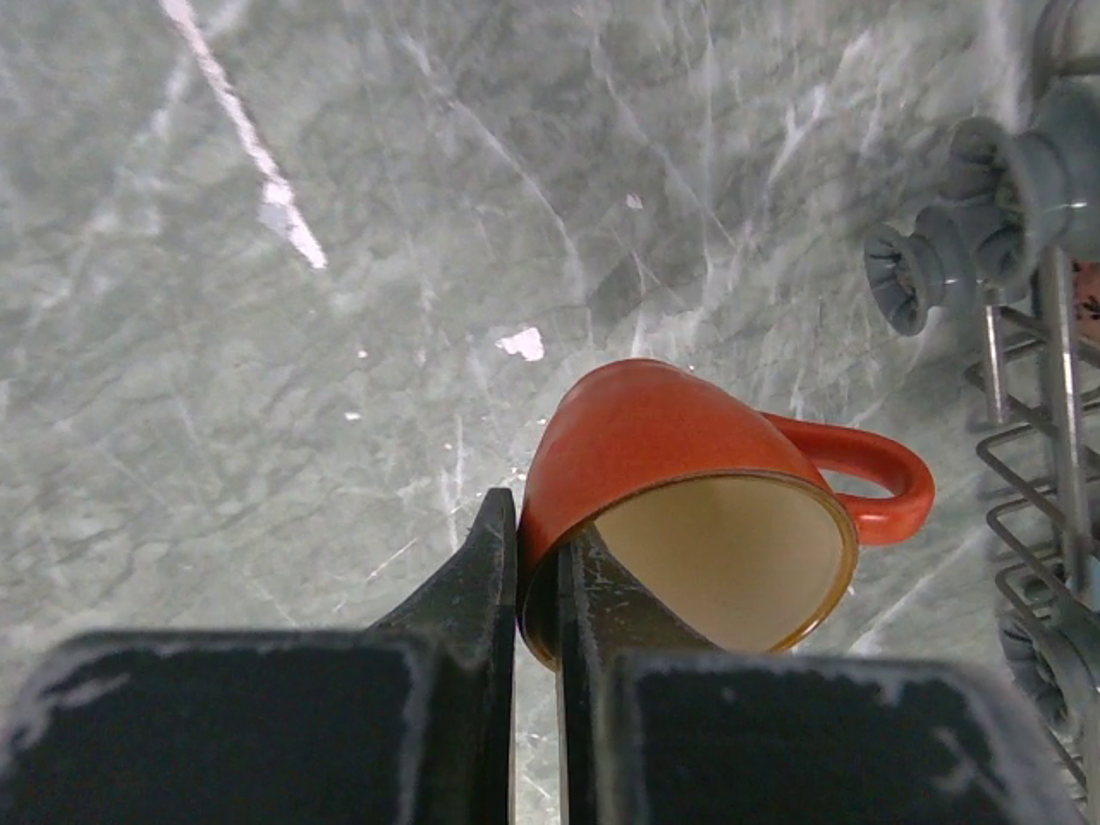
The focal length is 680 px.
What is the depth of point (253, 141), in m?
0.186
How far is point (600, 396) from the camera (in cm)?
13.9
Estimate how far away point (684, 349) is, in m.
0.211
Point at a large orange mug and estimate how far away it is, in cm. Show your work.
Position in the image: (681, 502)
Endpoints: (527, 487), (843, 594)
Size in the image = √((843 − 527)² + (594 − 487)²) = 334 px
Actual size ≈ 6.7 cm
Depth = focal length × actual size ÷ size in the image = 680 × 6.7 ÷ 334 = 13.6 cm
